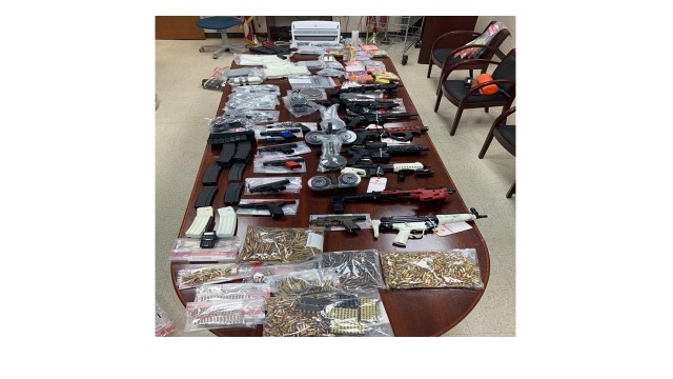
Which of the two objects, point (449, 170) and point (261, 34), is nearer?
point (449, 170)

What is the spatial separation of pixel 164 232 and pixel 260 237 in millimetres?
1264

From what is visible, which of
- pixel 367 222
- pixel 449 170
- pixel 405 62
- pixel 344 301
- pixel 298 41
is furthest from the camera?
pixel 405 62

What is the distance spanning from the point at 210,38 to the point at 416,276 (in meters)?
5.90

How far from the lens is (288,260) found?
1409 mm

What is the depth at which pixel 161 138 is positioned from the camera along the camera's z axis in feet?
11.2

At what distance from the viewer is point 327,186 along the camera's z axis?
1730mm

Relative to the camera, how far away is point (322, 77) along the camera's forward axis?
2953 millimetres

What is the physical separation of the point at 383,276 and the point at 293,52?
2769mm

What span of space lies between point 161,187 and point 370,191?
186cm

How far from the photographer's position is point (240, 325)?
1220 millimetres

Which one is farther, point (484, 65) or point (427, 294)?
point (484, 65)

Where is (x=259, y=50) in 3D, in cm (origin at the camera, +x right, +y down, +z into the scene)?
(-76, -137, 355)

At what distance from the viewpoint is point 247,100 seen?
100 inches

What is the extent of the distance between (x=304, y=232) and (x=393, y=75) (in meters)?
1.96

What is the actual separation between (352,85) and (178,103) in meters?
2.26

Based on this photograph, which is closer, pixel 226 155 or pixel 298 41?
pixel 226 155

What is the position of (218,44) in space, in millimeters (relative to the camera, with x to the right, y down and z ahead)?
(-1844, -2254, 5621)

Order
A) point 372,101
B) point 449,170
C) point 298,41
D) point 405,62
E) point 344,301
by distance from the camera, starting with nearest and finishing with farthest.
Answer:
point 344,301
point 372,101
point 449,170
point 298,41
point 405,62

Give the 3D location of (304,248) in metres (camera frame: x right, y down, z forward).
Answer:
(-0.13, 0.24, 1.44)

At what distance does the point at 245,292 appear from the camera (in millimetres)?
1317

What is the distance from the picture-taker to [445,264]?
1401 mm

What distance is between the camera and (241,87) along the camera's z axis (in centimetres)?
271
